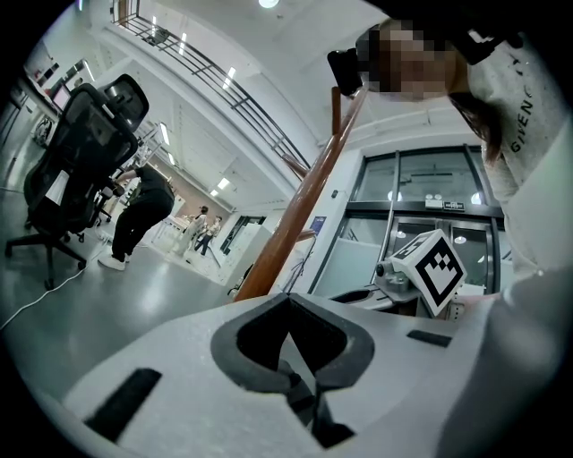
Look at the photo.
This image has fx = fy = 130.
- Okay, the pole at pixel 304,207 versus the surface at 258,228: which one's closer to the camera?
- the pole at pixel 304,207
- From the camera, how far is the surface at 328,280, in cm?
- 232cm
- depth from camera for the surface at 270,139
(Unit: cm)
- 291cm
